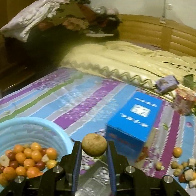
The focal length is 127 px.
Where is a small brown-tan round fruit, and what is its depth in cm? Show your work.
Position in the image: (94, 144)
Opposite edges: (89, 155), (99, 134)
Apparent size = sqrt((99 - 89)^2 + (155 - 134)^2) = 23 px
True size: about 2.2 cm
Distance = focal length * true size / apparent size = 127 * 2.2 / 23 = 12.1 cm
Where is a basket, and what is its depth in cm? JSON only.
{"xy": [45, 126], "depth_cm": 38.2}
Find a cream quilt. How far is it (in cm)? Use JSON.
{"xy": [135, 63], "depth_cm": 89.1}
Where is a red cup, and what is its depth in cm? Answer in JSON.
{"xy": [184, 104], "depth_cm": 50.6}
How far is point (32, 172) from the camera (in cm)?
30.8
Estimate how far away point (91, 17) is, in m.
1.27
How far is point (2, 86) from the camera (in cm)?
103.0
